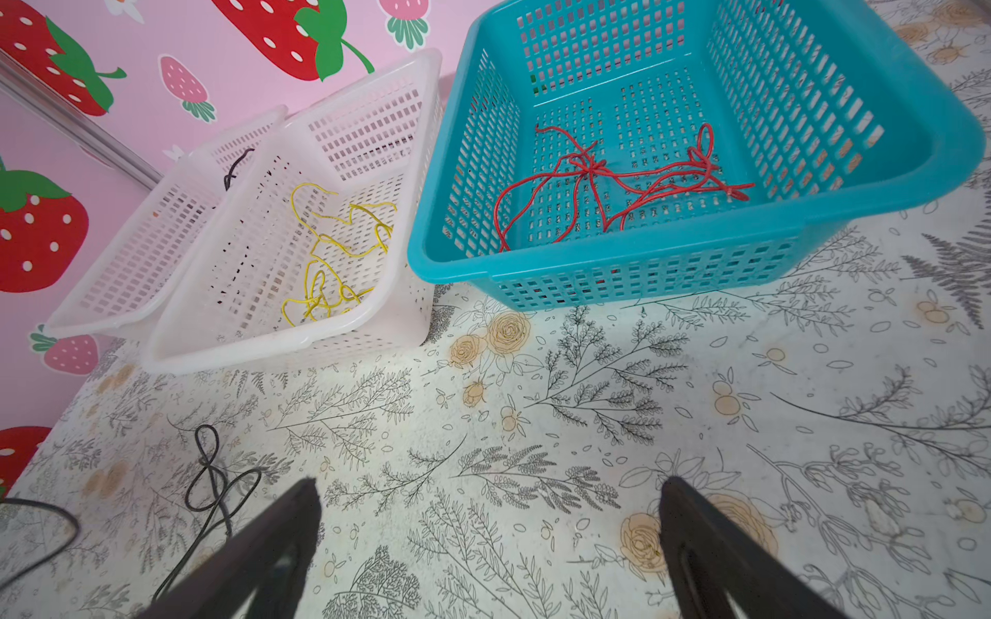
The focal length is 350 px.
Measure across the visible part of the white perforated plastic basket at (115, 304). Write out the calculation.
Real size ~ 35.6 cm
Edge pixels: (93, 333), (270, 109)
Size in the image = sqrt((270 - 93)**2 + (333 - 109)**2) = 285 px
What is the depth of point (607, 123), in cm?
37.1
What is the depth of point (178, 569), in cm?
30.1
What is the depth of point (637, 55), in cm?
38.5
